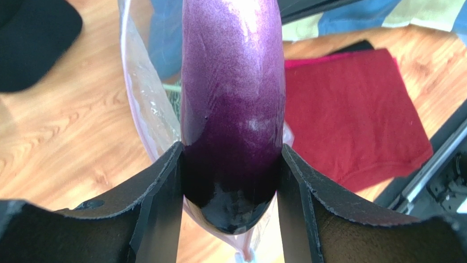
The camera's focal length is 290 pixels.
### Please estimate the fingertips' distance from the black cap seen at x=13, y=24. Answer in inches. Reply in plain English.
Distance from the fingertips to the black cap seen at x=13, y=24: 15.0 inches.

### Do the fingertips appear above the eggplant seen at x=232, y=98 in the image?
No.

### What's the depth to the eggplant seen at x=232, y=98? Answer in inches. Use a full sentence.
The distance between the camera and the eggplant seen at x=232, y=98 comes out to 4.2 inches.

